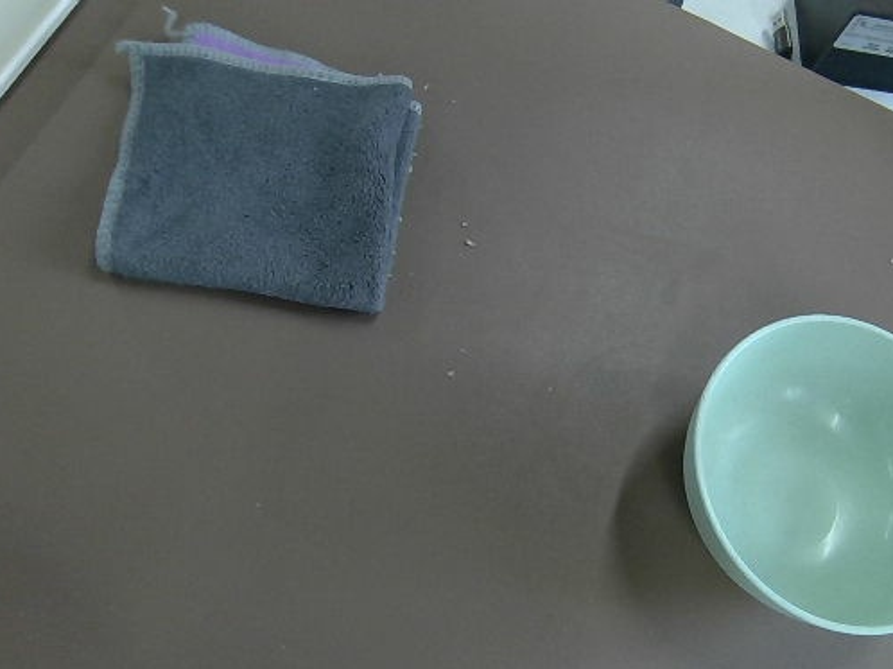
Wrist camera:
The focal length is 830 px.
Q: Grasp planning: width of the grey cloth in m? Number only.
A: 0.126
